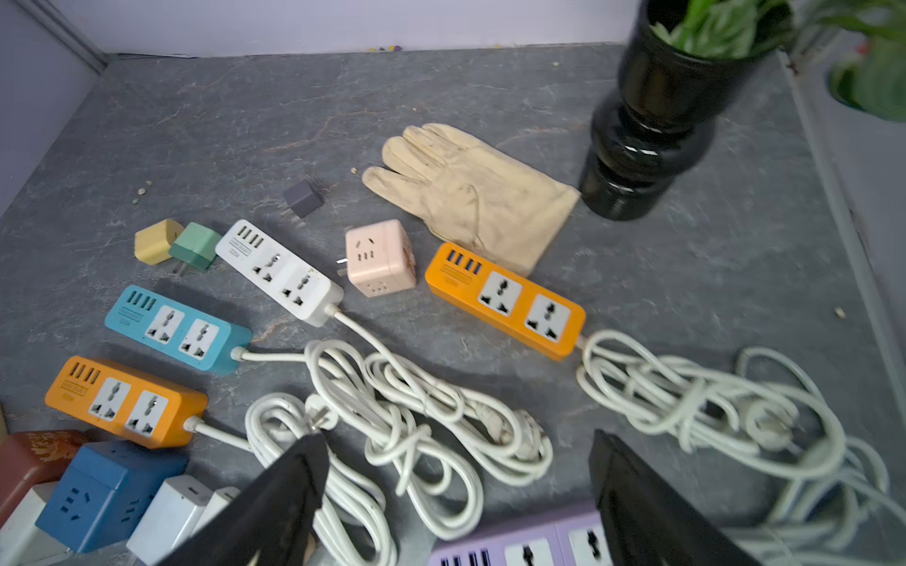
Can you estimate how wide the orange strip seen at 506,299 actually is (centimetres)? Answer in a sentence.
For the orange strip seen at 506,299, the width is 5.2 centimetres.
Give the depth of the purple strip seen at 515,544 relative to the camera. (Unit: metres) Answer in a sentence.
Seen from the camera, the purple strip seen at 515,544 lies at a depth of 0.249 metres.
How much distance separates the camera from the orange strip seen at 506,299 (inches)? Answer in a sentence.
From the lens, the orange strip seen at 506,299 is about 12.2 inches away.
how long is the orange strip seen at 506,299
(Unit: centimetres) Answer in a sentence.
The span of the orange strip seen at 506,299 along its longest direction is 15.7 centimetres.
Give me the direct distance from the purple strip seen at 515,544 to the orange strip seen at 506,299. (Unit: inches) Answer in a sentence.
The distance separating the purple strip seen at 515,544 and the orange strip seen at 506,299 is roughly 7.3 inches.
